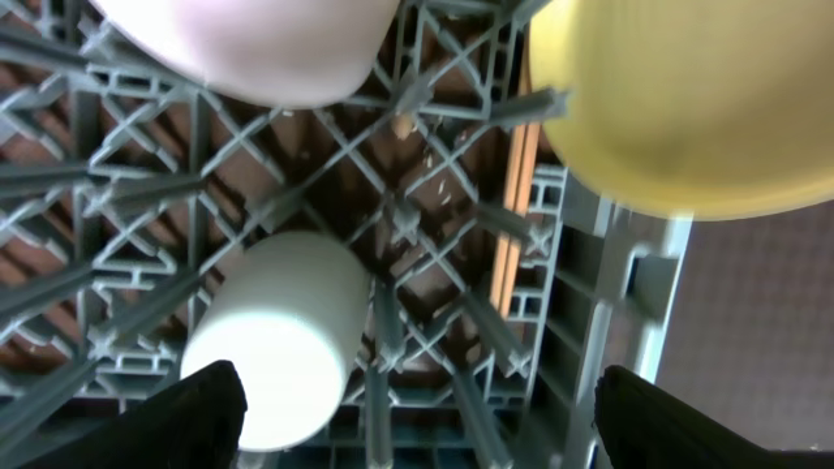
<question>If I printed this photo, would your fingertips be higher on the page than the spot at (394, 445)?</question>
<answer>Yes.</answer>
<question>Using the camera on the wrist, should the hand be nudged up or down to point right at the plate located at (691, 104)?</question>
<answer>Up.</answer>
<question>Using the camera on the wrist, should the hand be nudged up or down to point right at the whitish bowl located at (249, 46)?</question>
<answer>Up.</answer>
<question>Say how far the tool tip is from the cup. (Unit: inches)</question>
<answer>2.7 in.</answer>
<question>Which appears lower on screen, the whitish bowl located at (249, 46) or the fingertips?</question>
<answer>The fingertips.</answer>
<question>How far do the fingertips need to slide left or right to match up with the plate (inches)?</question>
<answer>Right by 4.0 in.</answer>
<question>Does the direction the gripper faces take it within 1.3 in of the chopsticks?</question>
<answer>No.</answer>
